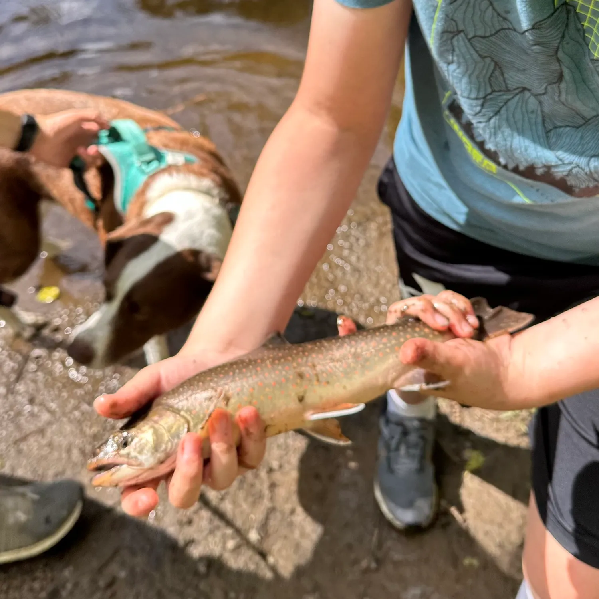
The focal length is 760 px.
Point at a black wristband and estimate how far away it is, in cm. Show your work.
Pixel: (27, 133)
Opposite edges: (22, 151), (31, 116)
Size in the image = √((31 - 22)² + (151 - 116)²) = 36 px
Actual size ≈ 5.9 cm
Depth = focal length · actual size / size in the image = 760 · 5.9 / 36 = 124.6 cm
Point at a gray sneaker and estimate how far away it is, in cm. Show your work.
Pixel: (407, 471)
Opposite edges: (403, 417), (409, 526)
Size in the image = √((409 - 403)² + (526 - 417)²) = 109 px
Actual size ≈ 16.9 cm
Depth = focal length · actual size / size in the image = 760 · 16.9 / 109 = 117.8 cm
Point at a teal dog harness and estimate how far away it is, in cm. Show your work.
Pixel: (128, 160)
Opposite edges: (76, 185), (175, 129)
Size in the image = √((175 - 76)² + (185 - 129)²) = 114 px
Actual size ≈ 18.7 cm
Depth = focal length · actual size / size in the image = 760 · 18.7 / 114 = 124.7 cm
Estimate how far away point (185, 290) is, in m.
1.169
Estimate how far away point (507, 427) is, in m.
1.233
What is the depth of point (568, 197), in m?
0.846
